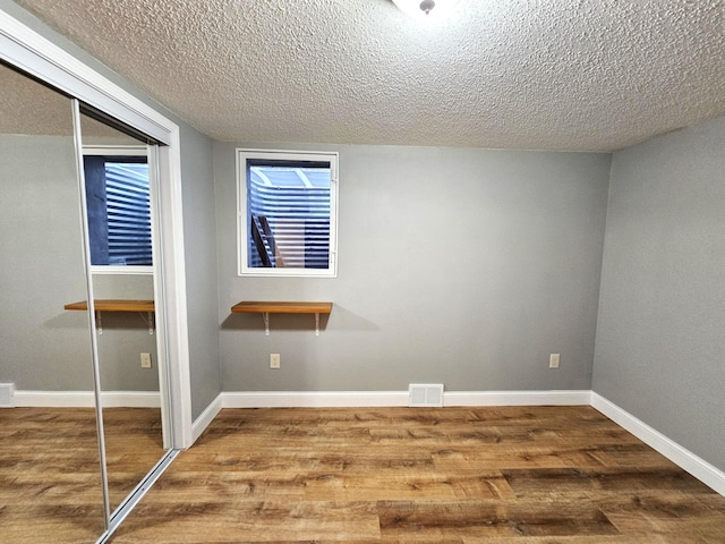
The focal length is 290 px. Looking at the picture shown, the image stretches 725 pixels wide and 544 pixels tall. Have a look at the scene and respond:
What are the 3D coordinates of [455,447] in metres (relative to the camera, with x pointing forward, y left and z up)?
(2.07, -0.67, -1.26)

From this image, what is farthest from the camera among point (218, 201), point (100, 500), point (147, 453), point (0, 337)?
point (218, 201)

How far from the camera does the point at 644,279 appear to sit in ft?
7.07

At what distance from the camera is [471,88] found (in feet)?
4.78

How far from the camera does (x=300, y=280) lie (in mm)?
2441

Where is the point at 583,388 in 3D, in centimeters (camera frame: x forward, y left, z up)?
(262, -203, -106)

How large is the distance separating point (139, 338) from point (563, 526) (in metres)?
2.63

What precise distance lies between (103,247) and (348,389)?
200 centimetres

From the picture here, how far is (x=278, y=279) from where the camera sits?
2.44m

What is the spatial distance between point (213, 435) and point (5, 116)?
213 cm

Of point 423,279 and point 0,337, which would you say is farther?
point 423,279

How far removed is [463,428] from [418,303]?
1049 millimetres

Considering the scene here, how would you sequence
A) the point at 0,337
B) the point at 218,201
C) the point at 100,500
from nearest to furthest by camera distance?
the point at 0,337 → the point at 100,500 → the point at 218,201

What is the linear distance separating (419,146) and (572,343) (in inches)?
86.8

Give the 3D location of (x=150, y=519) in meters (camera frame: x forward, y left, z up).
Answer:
(1.48, 1.10, -1.28)

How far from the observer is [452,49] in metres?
1.16

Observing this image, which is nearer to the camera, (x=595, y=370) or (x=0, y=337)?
(x=0, y=337)

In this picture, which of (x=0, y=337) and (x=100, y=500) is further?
(x=100, y=500)

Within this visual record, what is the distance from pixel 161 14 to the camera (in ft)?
3.27

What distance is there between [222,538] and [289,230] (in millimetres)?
1950

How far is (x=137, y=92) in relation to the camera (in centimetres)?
151

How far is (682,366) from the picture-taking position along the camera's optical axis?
74.8 inches

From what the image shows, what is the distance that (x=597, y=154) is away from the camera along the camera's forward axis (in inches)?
95.2
